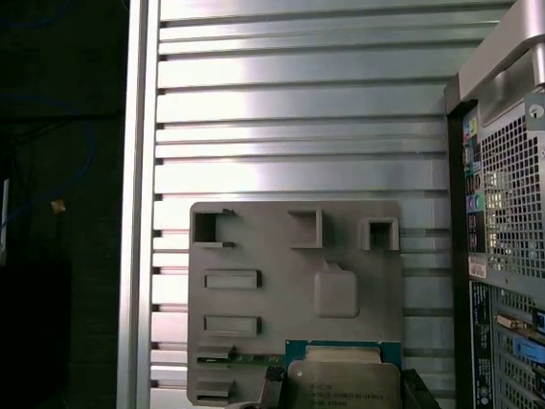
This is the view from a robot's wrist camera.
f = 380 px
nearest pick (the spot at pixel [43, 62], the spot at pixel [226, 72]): the spot at pixel [226, 72]
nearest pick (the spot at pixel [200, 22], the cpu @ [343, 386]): the cpu @ [343, 386]
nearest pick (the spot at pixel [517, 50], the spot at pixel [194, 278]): the spot at pixel [517, 50]
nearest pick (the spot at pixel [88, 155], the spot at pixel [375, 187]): the spot at pixel [375, 187]
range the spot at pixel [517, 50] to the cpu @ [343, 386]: 237 mm
